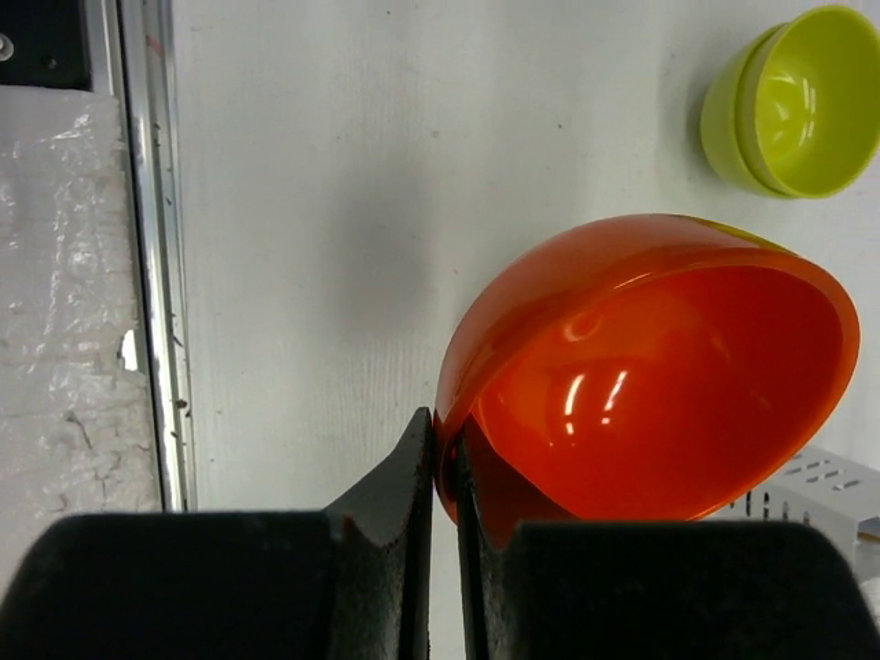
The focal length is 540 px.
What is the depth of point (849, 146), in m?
0.36
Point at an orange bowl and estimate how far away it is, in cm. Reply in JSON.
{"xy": [652, 360], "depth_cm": 18.1}
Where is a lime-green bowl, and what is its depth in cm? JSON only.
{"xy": [807, 109], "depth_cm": 37.9}
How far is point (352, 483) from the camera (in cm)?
35.6
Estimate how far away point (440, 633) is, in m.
0.40
